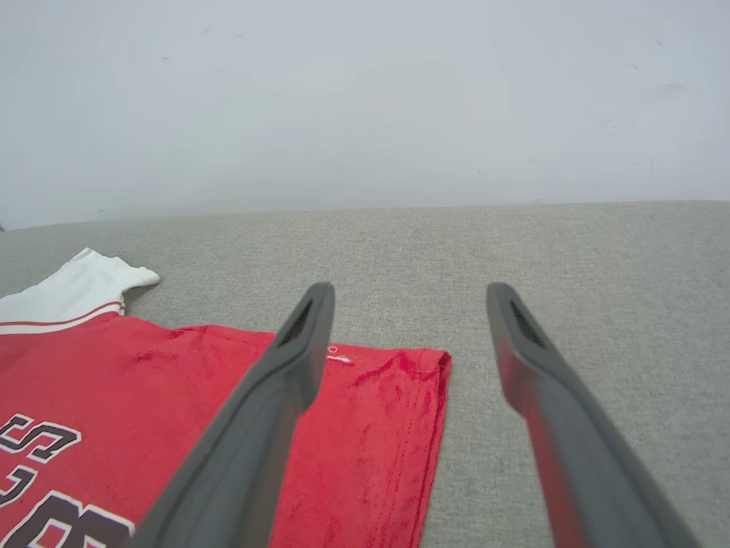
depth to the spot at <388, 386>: 0.243 m
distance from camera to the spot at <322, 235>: 0.416 m
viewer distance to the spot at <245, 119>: 0.586 m
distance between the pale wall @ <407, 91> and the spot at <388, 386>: 0.407 m
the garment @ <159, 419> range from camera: 0.259 m
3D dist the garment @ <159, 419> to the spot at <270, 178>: 0.451 m
